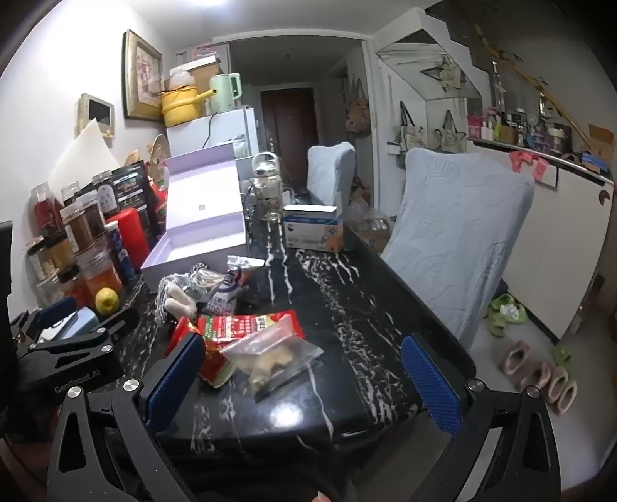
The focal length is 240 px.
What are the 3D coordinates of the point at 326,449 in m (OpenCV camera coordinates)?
(0.022, 0.176, 0.174)

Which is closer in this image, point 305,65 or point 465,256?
point 465,256

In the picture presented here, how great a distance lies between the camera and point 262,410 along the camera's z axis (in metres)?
0.202

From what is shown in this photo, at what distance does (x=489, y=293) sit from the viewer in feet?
1.326

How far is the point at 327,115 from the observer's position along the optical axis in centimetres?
328.9

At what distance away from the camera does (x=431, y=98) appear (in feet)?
5.700

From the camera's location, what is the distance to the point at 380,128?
182.6cm

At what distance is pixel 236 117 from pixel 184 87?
0.361m

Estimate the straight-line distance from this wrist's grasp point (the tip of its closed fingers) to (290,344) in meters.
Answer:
0.120

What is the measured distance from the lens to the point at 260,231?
2.059ft

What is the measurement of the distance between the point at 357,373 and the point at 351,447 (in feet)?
0.272

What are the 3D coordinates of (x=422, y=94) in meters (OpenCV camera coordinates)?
(1.189, -1.695, 1.713)

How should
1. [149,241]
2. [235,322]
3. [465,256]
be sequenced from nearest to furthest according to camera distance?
[235,322], [465,256], [149,241]

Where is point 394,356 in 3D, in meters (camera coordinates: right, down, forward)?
(0.104, 0.107, 0.244)

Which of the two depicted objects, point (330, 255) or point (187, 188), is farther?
point (187, 188)

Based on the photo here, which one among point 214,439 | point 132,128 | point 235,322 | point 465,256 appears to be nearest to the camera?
point 214,439

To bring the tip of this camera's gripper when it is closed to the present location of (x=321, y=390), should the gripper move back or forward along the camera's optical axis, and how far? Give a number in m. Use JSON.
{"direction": "forward", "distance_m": 0.090}

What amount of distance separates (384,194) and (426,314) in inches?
82.10

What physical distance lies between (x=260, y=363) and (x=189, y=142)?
4.211 feet

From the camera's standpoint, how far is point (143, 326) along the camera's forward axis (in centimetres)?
32.1

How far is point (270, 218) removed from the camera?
697 millimetres

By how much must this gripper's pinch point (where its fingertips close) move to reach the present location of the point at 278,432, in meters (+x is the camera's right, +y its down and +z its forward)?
(-0.025, 0.121, 0.050)

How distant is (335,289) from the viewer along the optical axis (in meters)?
0.372

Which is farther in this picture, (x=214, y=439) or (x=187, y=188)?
(x=187, y=188)

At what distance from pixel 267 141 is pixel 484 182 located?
12.856 ft

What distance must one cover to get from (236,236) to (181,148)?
0.897m

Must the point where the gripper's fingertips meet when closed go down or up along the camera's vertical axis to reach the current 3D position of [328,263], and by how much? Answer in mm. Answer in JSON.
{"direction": "up", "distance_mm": 37}
